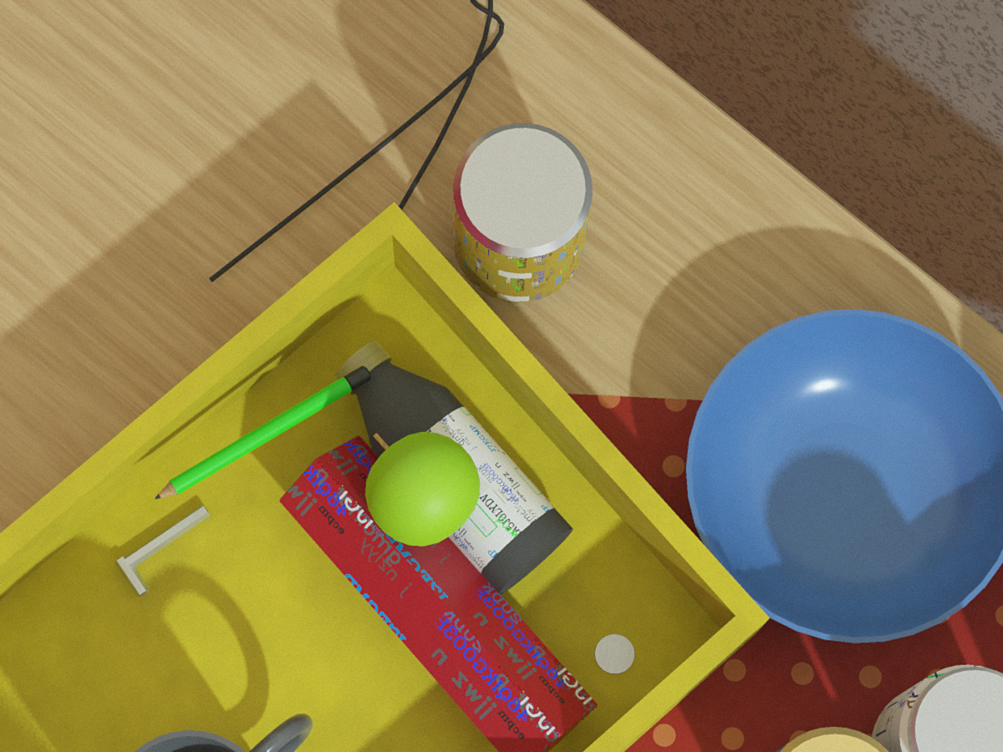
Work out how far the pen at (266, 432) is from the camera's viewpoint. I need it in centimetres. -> 150 cm.
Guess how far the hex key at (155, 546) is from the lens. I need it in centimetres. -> 154 cm.
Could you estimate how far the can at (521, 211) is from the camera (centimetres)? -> 148 cm.
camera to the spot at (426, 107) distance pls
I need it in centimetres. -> 161 cm.
